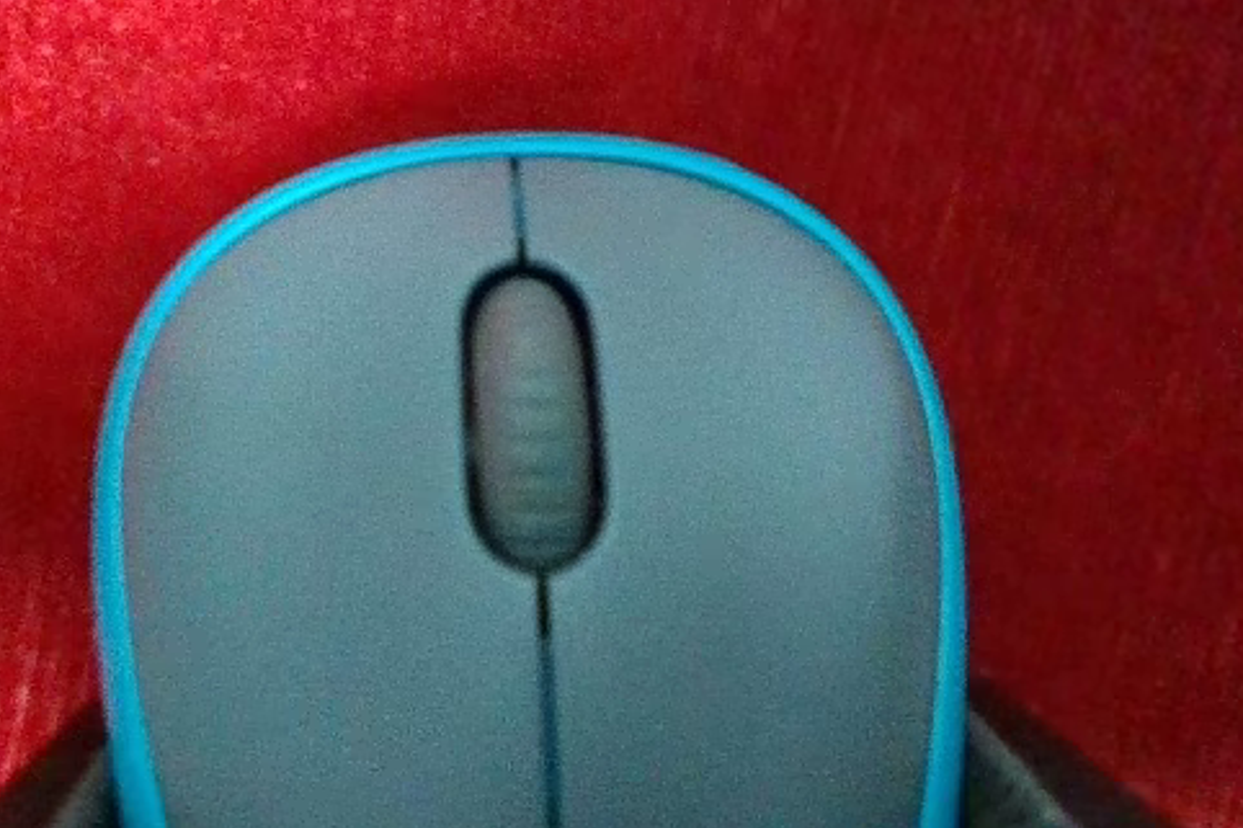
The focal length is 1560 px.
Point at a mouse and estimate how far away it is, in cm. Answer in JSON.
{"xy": [532, 537], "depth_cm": 10.2}
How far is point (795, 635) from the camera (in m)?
0.10
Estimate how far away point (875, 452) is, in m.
0.10
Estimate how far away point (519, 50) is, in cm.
12.4
